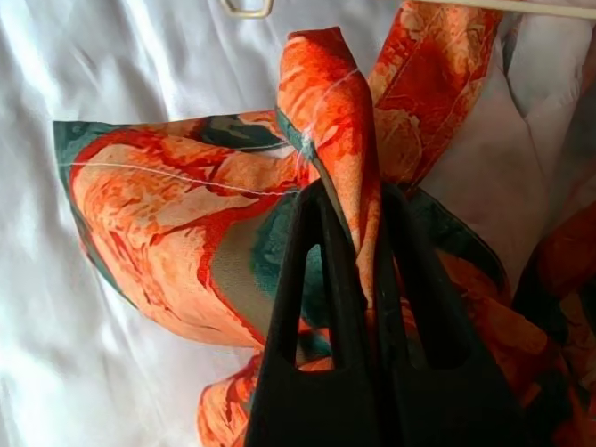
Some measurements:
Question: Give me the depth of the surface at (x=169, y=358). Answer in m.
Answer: It's about 0.302 metres away.

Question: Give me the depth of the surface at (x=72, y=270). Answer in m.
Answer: It's about 0.299 metres away.

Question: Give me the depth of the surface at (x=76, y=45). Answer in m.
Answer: It's about 0.305 metres away.

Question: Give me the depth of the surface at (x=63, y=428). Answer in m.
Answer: It's about 0.290 metres away.

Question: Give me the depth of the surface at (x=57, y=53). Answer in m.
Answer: It's about 0.303 metres away.

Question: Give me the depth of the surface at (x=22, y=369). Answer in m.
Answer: It's about 0.289 metres away.

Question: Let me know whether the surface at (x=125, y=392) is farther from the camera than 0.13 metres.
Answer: Yep

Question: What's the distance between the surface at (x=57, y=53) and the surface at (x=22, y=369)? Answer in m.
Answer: The distance is about 0.164 metres.

